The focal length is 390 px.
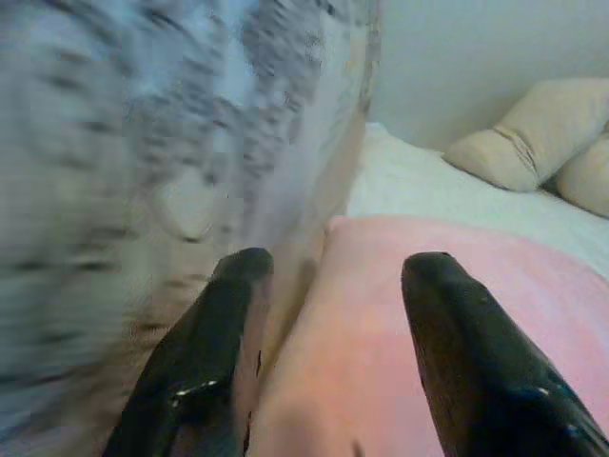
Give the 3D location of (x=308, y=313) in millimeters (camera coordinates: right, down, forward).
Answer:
(0, 53, 242)

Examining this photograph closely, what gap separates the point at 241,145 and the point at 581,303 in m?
0.272

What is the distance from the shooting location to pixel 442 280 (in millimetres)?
82

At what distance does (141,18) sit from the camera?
0.082 m

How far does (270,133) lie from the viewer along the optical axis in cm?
19.6

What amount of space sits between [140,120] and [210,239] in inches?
2.23

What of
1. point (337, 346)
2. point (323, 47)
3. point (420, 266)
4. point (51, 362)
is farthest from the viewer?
point (323, 47)

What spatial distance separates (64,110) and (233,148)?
0.086 meters

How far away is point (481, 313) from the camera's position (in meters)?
0.070

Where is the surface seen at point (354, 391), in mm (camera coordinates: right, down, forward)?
(21, 73, 173)

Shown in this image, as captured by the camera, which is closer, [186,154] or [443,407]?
[443,407]

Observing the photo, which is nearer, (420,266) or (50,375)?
(50,375)

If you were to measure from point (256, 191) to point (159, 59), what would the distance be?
0.100m

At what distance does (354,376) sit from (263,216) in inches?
3.72

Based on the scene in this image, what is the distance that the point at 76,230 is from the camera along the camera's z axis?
7.2 cm

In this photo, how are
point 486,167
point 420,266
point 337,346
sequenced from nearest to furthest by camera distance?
point 420,266, point 337,346, point 486,167

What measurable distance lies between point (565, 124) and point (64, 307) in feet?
3.683

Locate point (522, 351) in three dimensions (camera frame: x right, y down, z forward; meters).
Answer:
(0.035, 0.020, 0.063)

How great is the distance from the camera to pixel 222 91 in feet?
0.427

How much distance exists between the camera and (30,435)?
70 millimetres

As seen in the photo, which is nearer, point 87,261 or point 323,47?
point 87,261

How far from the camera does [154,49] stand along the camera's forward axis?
8.9cm

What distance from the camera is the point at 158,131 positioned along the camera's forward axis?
95mm
